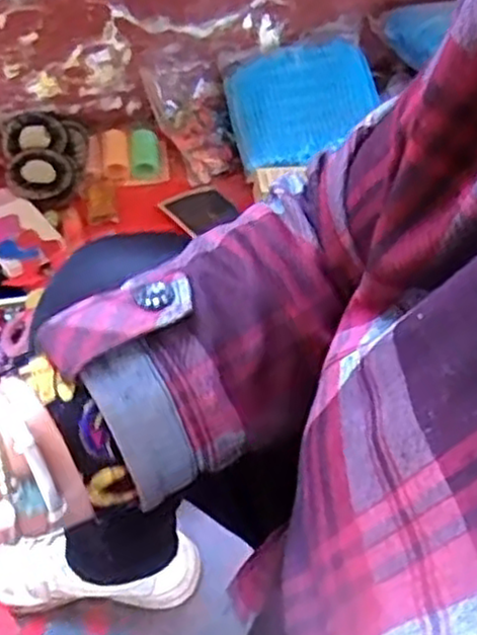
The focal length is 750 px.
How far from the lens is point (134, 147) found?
1142 mm

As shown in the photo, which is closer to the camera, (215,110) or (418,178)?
(418,178)

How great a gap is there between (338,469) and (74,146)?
3.029ft

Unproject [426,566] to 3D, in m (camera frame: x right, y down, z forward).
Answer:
(0.055, 0.073, 0.222)

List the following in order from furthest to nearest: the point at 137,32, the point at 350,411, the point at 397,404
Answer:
the point at 137,32, the point at 350,411, the point at 397,404

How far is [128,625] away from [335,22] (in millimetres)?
907

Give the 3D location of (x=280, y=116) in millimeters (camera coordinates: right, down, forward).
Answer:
(64, -308, 1139)

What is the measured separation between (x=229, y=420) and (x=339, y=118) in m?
0.90

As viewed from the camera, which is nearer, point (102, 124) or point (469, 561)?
point (469, 561)

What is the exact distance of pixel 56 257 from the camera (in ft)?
3.29

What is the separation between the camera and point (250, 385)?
33.2 centimetres

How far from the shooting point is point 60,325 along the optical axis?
310mm

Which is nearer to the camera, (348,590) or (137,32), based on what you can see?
(348,590)

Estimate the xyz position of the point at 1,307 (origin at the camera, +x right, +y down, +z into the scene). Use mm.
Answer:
(-271, -12, 847)

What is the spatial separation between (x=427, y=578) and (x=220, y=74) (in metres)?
1.05

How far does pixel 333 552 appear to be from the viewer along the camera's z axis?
25.9 cm

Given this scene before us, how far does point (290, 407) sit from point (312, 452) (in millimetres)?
53

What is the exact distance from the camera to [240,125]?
3.751ft

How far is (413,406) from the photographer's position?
0.23 m

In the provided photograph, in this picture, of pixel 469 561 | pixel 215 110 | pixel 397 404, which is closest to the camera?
pixel 469 561

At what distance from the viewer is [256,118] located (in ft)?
3.75

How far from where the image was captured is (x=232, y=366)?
1.076ft

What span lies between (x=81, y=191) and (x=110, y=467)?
83.3 centimetres
